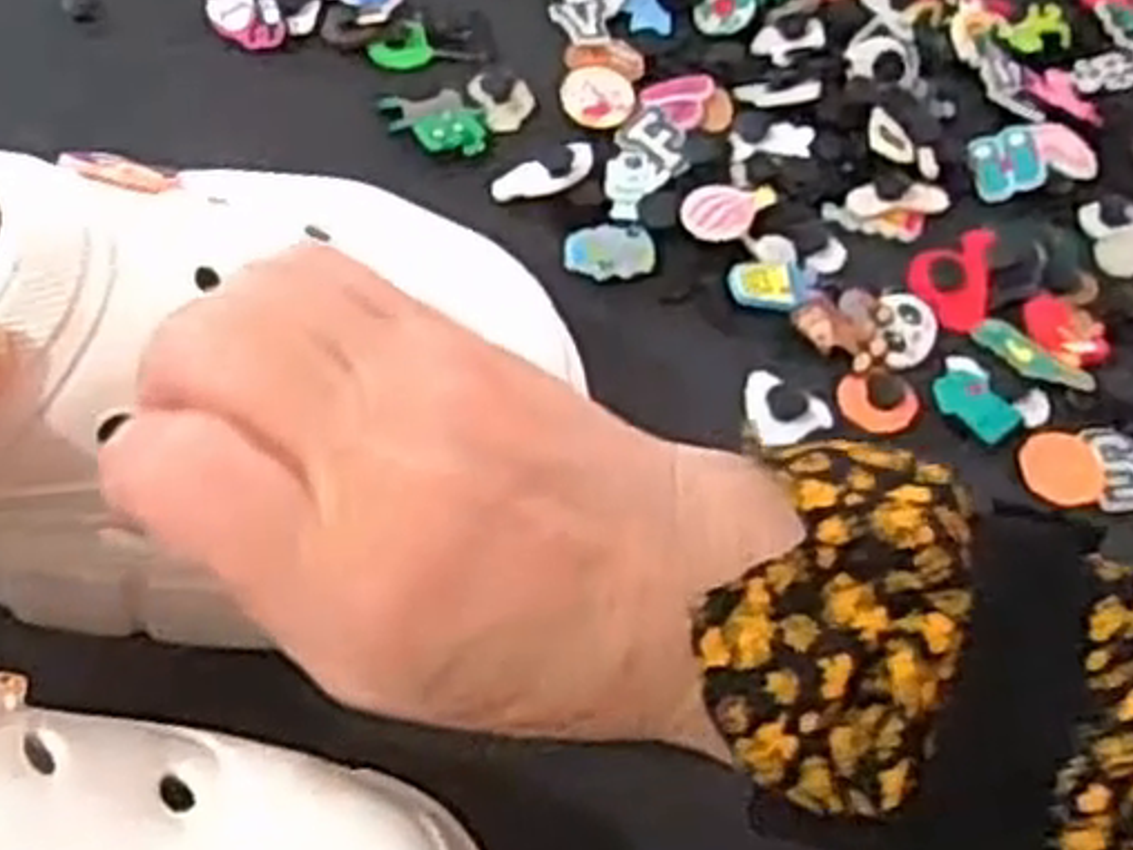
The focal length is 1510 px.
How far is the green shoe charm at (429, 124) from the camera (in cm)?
49.9
